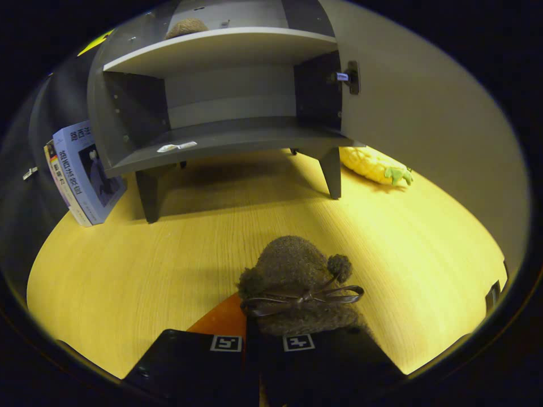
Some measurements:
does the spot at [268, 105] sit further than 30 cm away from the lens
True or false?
True.
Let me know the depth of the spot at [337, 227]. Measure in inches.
10.4 in.
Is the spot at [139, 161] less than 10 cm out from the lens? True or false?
False.
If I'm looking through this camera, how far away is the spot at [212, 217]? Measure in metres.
0.294 m.
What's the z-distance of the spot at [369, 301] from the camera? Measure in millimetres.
158 mm.
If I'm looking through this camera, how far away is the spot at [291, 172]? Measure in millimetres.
425 mm.
